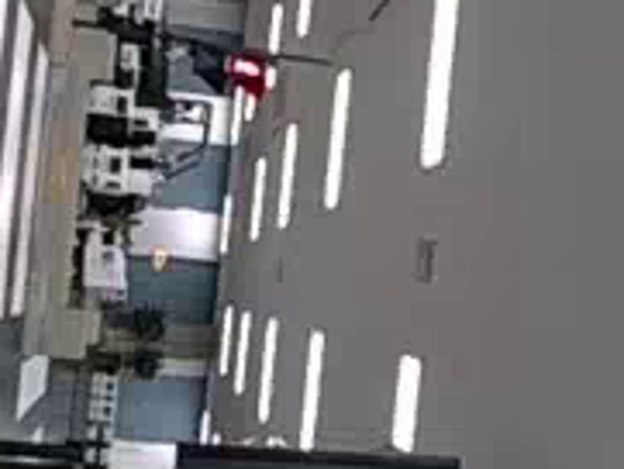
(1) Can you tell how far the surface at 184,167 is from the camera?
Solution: Somewhere near 952.2 centimetres.
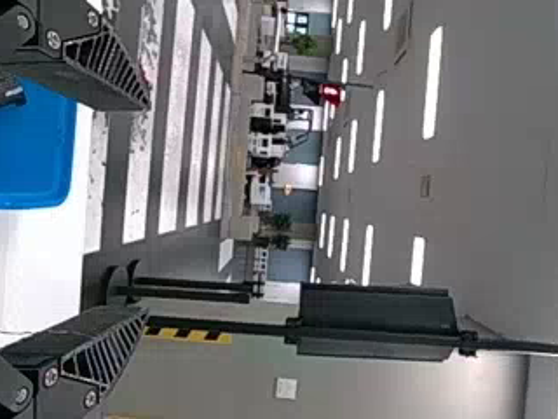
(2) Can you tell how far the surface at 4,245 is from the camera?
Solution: Somewhere near 39.3 centimetres.
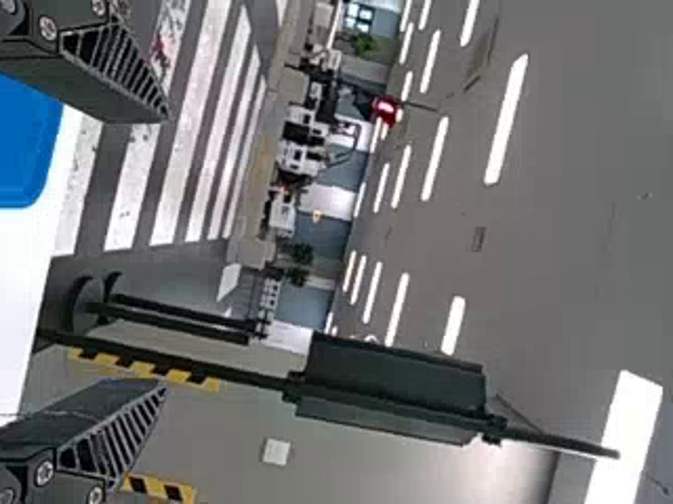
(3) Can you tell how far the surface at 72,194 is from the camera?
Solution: Somewhere near 194.3 centimetres.
